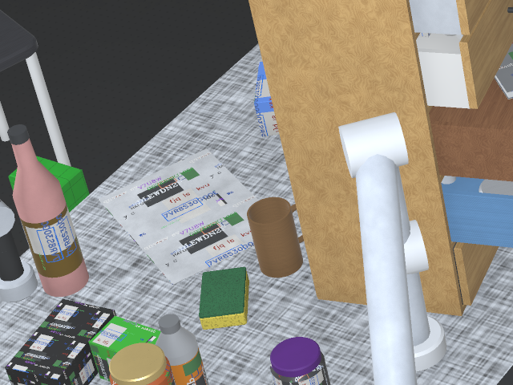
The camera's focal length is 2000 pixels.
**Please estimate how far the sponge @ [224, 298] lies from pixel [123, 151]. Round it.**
roughly 2.0 meters

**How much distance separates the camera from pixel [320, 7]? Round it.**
roughly 2.7 meters

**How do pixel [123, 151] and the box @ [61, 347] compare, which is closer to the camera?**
the box @ [61, 347]

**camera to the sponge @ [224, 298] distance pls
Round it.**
roughly 3.1 meters

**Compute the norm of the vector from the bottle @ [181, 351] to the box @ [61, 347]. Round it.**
roughly 0.2 meters

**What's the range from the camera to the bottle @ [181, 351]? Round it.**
roughly 2.9 meters

